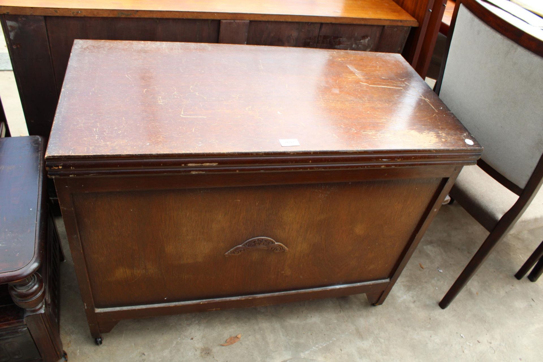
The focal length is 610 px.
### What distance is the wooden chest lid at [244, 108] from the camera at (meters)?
approximately 1.299 m

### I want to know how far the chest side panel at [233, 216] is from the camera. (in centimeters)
approximately 132.1 cm

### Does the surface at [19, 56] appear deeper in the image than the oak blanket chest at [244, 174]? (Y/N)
Y

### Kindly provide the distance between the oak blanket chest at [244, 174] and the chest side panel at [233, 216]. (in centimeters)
approximately 13.2 cm

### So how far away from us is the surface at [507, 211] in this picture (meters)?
approximately 1.493 m

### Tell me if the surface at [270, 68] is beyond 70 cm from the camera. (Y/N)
Y

